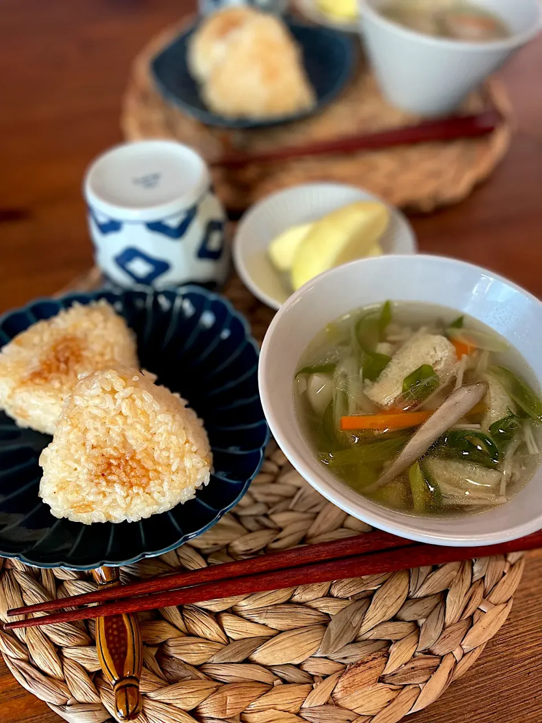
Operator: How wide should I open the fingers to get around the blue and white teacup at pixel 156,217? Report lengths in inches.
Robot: 3.1 inches
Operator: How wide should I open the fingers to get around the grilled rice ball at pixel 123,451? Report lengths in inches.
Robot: 3.2 inches
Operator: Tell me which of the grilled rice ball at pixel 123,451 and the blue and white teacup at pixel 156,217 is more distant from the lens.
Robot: The blue and white teacup
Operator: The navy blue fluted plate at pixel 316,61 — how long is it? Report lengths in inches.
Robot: 5.7 inches
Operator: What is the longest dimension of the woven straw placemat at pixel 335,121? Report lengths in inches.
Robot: 10.5 inches
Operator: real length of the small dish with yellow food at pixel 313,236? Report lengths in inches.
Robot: 4.1 inches
